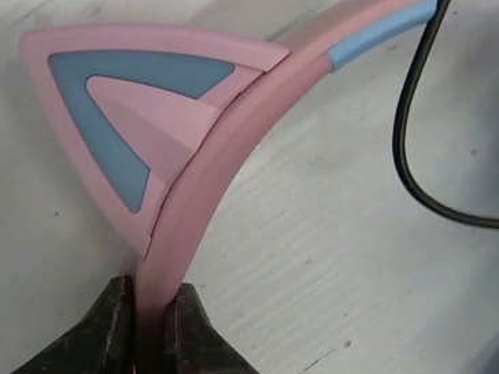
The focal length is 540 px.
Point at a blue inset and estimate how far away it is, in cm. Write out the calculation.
Location: (414, 15)
Edges: (330, 59), (436, 3)
Size in pixels = sqrt((436 - 330)**2 + (59 - 3)**2) = 120 px
Physical size ~ 2.4 cm
Distance from the camera = focal length * physical size / size in pixels = 540 * 2.4 / 120 = 10.8 cm
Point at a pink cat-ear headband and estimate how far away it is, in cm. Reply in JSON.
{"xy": [159, 111], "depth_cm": 11.1}
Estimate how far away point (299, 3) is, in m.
0.137
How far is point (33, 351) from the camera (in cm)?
15.0
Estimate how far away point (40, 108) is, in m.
0.131
